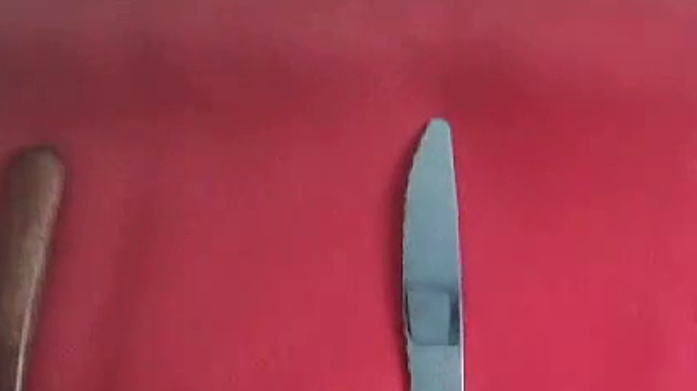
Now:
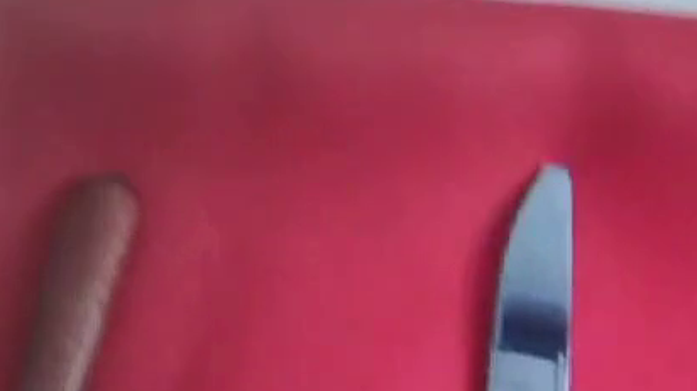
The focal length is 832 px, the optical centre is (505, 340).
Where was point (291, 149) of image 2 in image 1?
[152, 87]
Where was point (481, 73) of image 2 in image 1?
[289, 14]
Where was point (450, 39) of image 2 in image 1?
out of view
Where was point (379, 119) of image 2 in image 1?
[216, 57]
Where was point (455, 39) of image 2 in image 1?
out of view
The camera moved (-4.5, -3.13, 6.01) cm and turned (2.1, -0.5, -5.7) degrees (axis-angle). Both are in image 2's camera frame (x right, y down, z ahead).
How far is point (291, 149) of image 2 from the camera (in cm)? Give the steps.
In image 1: (152, 87)
Lens distortion: small
Without the rotation = (152, 87) rotated by (-2.1, 0.5, 5.7) degrees = (189, 88)
Shift in x = 189 - 291 = -102 px
Pixels from centre = 189 - 505 = -316 px
Depth = (focal length * move right - pixels from centre * move ahead) / shift = (832 * (-4.5) - (-316) * 6.01) / (-102) = (-3744 - (-1899.16)) / (-102) = -1844.84 / (-102) = 18.1 cm
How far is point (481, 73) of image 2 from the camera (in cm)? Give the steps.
In image 1: (289, 14)
Lens distortion: small
Without the rotation = (289, 14) rotated by (-2.1, 0.5, 5.7) degrees = (331, 30)
Shift in x = 331 - 481 = -150 px
Pixels from centre = 331 - 505 = -174 px
Depth = (focal length * move right - pixels from centre * move ahead) / shift = (832 * (-4.5) - (-174) * 6.01) / (-150) = (-3744 - (-1045.74)) / (-150) = -2698.26 / (-150) = 18.0 cm
